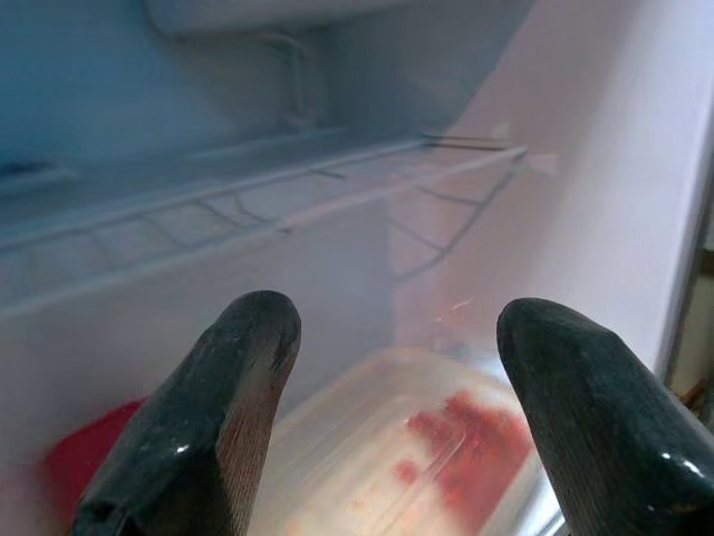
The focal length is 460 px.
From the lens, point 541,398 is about 8.1 centimetres away.
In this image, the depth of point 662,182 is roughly 27.4 centimetres.
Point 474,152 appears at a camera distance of 36.0 centimetres.
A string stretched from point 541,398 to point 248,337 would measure 5.3 centimetres.
